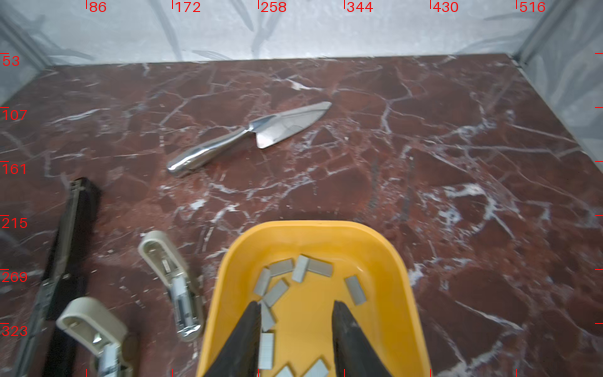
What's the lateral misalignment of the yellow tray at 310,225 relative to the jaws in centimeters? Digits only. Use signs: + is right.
1.9
